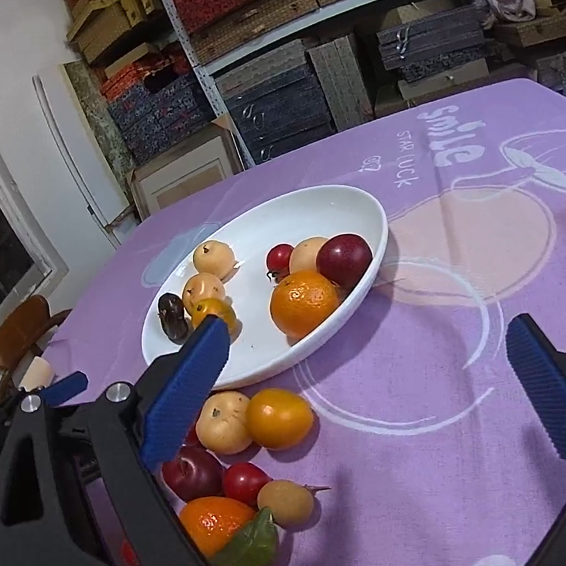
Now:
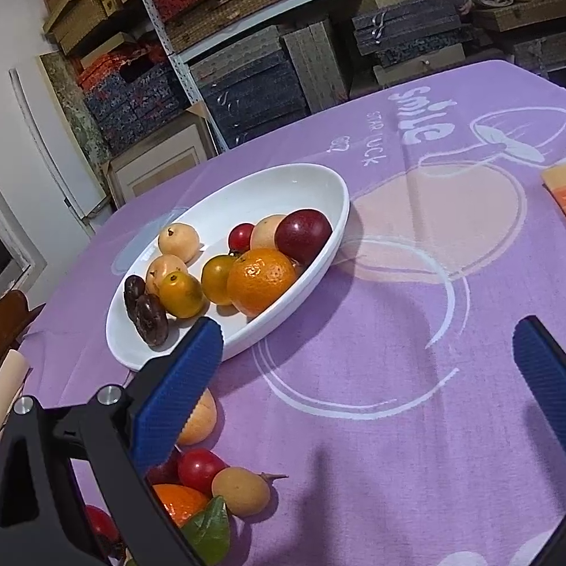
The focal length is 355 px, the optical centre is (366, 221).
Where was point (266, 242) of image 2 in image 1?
[307, 265]
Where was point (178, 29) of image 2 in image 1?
[203, 42]
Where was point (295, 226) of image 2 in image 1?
[337, 251]
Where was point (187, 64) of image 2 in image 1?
[212, 77]
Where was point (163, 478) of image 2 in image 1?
[208, 490]
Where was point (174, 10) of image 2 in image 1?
[199, 23]
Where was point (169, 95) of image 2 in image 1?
[194, 106]
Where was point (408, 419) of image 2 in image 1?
[446, 435]
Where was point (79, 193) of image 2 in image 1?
[103, 201]
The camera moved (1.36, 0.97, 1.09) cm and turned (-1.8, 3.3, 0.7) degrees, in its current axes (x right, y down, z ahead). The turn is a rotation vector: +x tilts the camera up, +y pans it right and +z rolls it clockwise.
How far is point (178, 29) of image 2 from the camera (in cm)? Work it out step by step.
Same point in image 1: (203, 42)
Lens distortion: too large to triangulate
Depth ≈ 108.8 cm
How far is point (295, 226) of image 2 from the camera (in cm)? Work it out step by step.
Same point in image 1: (337, 251)
Lens distortion: small
With the camera's turn undone = (337, 251) rotated by (1.8, -3.3, -0.7) degrees = (317, 240)
Shift in x = 317 − 295 = 22 px
Pixels from centre = 317 − 366 = -49 px
Depth = (focal length × move right − pixels from centre × move ahead) ÷ shift = (355 × 1.36 − (-49) × 1.09) ÷ 22 = (482.8 − (-53.41)) ÷ 22 = 536.21 ÷ 22 = 24.4 cm
